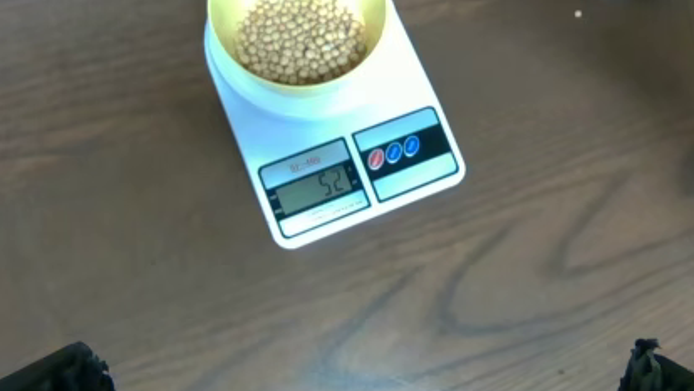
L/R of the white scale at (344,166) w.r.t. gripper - left
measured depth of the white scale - 39.8 cm
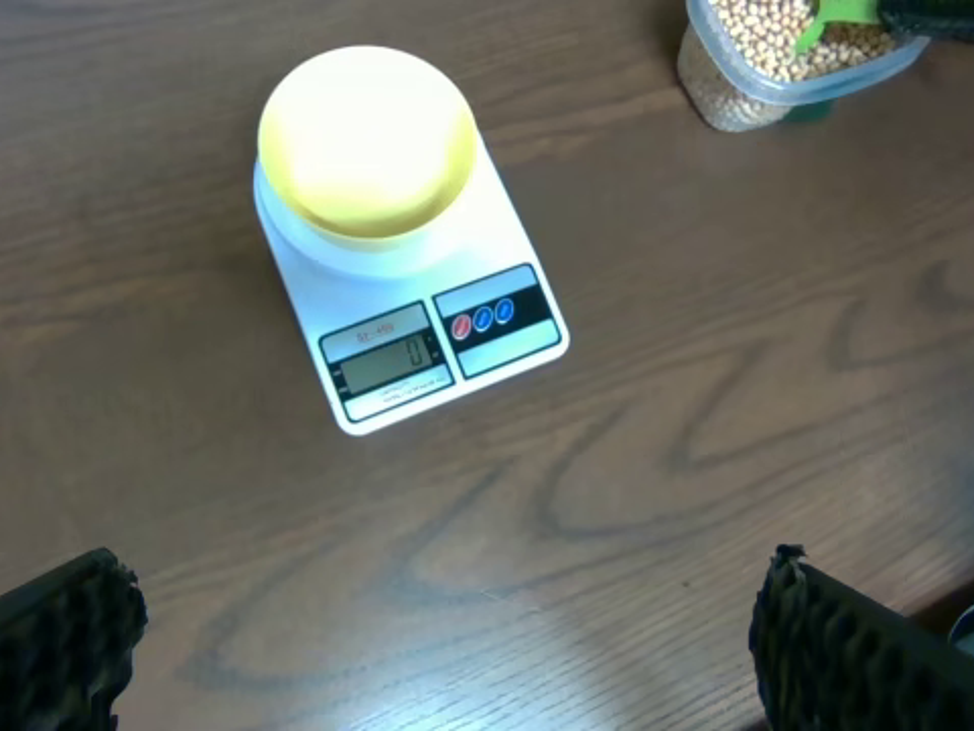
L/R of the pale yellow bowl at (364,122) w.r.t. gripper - left
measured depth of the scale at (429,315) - 40.1 cm
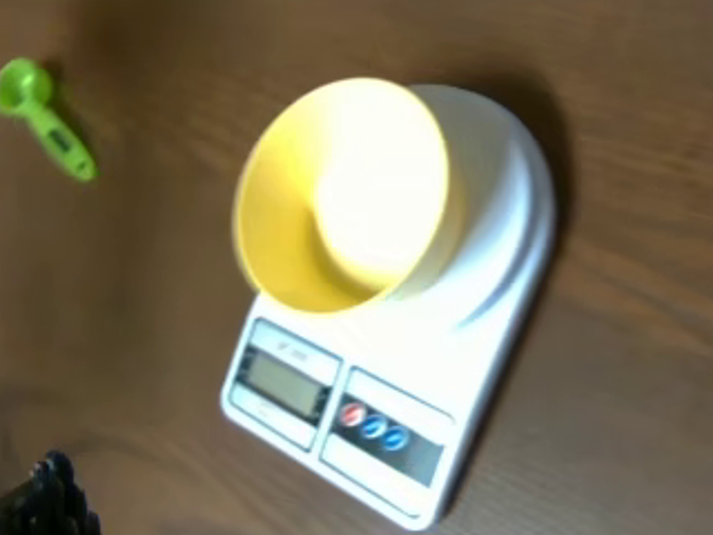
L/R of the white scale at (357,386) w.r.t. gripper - left
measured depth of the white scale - 38.3 cm
